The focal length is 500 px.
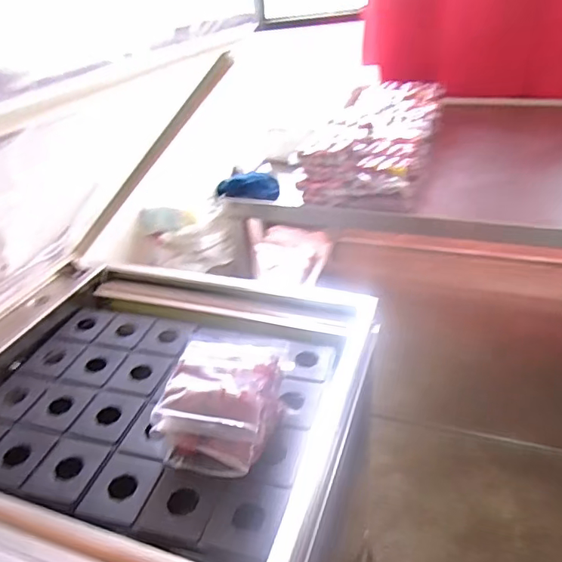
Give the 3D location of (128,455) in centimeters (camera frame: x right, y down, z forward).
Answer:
(-19.9, 22.8, 65.6)

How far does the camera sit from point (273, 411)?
65.8 centimetres

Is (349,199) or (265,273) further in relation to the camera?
(265,273)

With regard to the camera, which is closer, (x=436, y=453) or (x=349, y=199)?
(x=349, y=199)

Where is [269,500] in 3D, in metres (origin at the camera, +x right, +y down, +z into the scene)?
(-0.014, 0.260, 0.597)

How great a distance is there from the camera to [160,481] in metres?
0.620

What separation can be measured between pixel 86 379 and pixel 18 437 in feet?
0.426

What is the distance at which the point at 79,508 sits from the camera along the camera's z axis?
60.6cm

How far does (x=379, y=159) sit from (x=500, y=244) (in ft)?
4.949

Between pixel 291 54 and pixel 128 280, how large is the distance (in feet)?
4.469

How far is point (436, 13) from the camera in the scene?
1.906 meters

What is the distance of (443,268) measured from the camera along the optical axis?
8.678 feet

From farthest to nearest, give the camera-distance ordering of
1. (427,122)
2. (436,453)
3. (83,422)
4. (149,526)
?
(436,453) > (427,122) > (83,422) > (149,526)

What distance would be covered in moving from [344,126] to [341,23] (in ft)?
3.180

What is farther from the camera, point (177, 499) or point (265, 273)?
point (265, 273)

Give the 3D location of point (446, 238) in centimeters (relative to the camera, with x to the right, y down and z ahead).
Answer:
(85.3, -22.0, 259.3)

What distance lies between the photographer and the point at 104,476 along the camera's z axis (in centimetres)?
63.5

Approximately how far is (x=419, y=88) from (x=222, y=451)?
61.56 inches

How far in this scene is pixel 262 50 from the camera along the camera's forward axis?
1.994 meters

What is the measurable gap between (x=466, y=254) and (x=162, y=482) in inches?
89.25

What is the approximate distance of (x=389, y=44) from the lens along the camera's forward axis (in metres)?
1.956

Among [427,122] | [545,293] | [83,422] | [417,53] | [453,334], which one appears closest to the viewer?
[83,422]

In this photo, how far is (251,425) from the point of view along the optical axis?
0.588 meters
